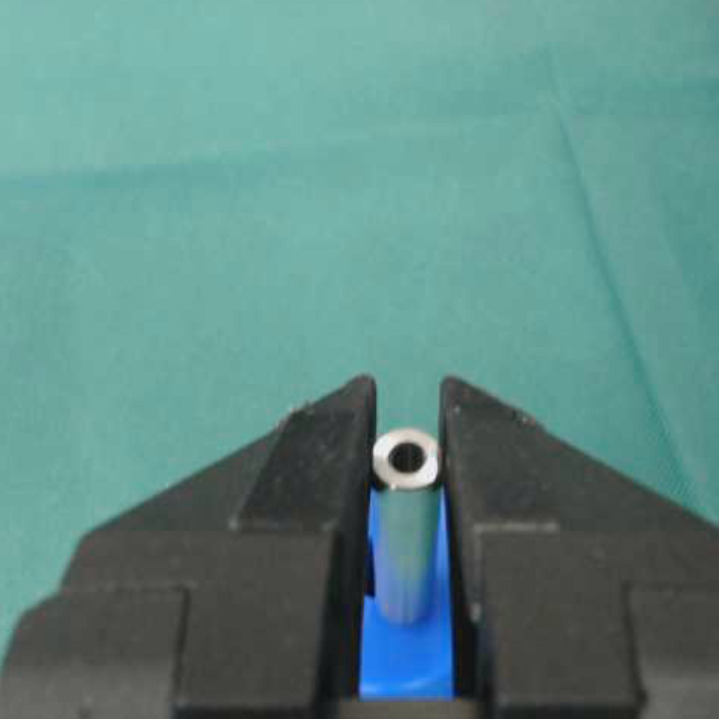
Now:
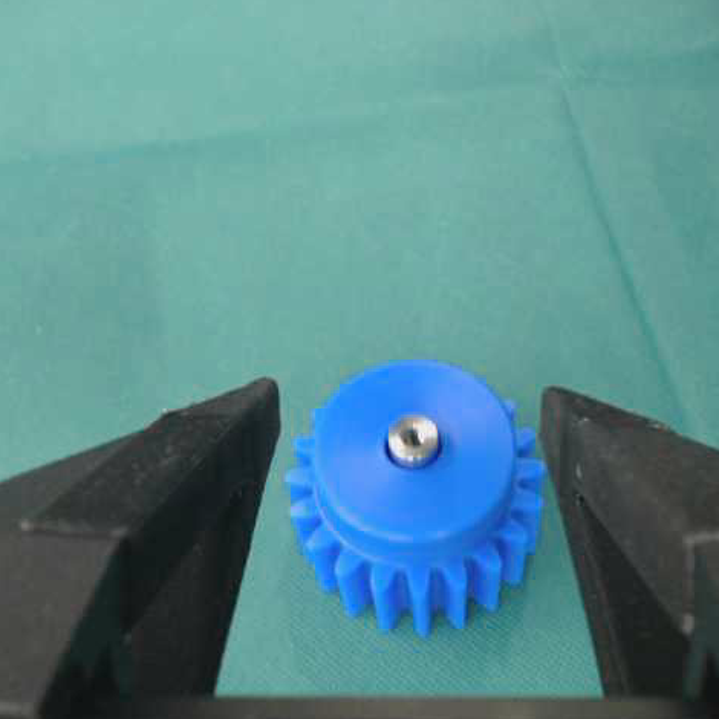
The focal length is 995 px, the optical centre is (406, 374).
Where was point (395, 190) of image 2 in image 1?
[377, 230]
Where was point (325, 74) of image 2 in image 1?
[303, 96]
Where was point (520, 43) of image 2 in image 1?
[517, 67]
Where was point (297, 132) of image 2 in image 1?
[271, 161]
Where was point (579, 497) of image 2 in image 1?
on the gripper
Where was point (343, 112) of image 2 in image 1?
[322, 140]
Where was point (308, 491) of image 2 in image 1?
hidden
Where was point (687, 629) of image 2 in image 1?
on the gripper
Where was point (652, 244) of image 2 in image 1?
[657, 298]
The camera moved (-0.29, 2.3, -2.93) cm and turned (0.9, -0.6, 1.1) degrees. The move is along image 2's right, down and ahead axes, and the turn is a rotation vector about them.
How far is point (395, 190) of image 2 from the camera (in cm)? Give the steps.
In image 1: (377, 230)
Lens distortion: small
Corrected for the turn = (377, 230) rotated by (-0.9, 0.6, -1.1) degrees = (385, 246)
Parallax in y = 246 − 190 = 56 px
Pixels from centre = 246 − 374 = -128 px
Depth = (focal length × move down − pixels from centre × move ahead) / parallax = (995 × 2.3 − (-128) × (-2.93)) / 56 = (2288.5 − 375.04) / 56 = 1913.46 / 56 = 34.2 cm
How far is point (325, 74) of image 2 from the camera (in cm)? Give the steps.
In image 1: (303, 96)
Lens distortion: small
Corrected for the turn = (303, 96) rotated by (-0.9, 0.6, -1.1) degrees = (309, 115)
Parallax in y = 115 − 74 = 41 px
Pixels from centre = 115 − 374 = -259 px
Depth = (focal length × move down − pixels from centre × move ahead) / parallax = (995 × 2.3 − (-259) × (-2.93)) / 41 = (2288.5 − 758.87) / 41 = 1529.63 / 41 = 37.3 cm
